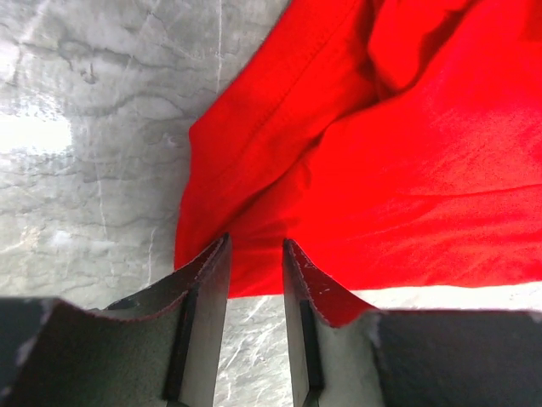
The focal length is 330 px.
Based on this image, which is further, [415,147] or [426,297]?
[426,297]

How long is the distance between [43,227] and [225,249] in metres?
0.068

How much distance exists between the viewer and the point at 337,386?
4.5cm

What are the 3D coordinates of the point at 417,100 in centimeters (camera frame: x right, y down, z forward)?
(6.1, -4.3, 13.8)

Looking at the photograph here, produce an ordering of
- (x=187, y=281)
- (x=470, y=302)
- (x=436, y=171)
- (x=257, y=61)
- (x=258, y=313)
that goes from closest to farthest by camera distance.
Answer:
(x=187, y=281)
(x=257, y=61)
(x=436, y=171)
(x=258, y=313)
(x=470, y=302)

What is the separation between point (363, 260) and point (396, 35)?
0.121 meters

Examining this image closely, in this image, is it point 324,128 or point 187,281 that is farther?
point 324,128

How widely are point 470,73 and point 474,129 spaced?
0.027 metres

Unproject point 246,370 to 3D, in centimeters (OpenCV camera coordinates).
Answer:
(-1.6, 11.2, 22.0)

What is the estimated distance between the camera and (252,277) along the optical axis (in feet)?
0.555

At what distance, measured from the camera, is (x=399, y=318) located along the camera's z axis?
3.3 centimetres

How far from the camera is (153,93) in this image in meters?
0.113

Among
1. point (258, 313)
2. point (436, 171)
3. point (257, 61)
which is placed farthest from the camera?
point (258, 313)

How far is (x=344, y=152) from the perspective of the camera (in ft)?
0.487

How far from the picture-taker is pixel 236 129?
0.130 metres

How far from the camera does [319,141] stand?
14.5cm

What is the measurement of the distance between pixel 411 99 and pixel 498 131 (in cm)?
5.7

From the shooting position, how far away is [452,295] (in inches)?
10.47

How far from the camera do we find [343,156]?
14.9cm

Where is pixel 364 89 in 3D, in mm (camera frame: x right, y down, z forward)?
(39, -47, 138)

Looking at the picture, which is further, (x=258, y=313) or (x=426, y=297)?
(x=426, y=297)

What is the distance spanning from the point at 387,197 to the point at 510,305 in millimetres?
243

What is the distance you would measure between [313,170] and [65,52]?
0.327 ft
